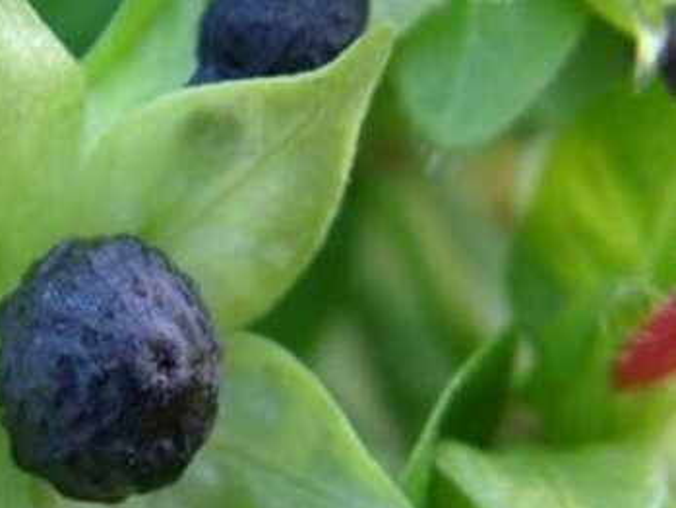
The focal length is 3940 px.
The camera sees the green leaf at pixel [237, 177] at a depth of 12.7 cm.
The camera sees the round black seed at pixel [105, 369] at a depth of 12.2 cm.
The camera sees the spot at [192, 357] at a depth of 12.2 cm.
